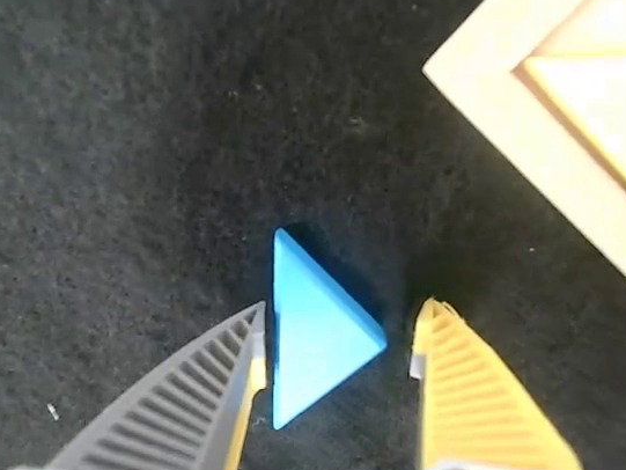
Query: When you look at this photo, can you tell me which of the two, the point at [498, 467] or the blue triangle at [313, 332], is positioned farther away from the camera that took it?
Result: The blue triangle at [313, 332].
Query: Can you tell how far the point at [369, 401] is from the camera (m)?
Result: 0.125 m.
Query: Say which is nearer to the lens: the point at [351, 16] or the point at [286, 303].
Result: The point at [351, 16].
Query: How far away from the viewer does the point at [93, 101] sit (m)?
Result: 0.100 m.
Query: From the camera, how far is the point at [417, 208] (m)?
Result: 0.106 m.
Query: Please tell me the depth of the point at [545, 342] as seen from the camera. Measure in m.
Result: 0.118 m.
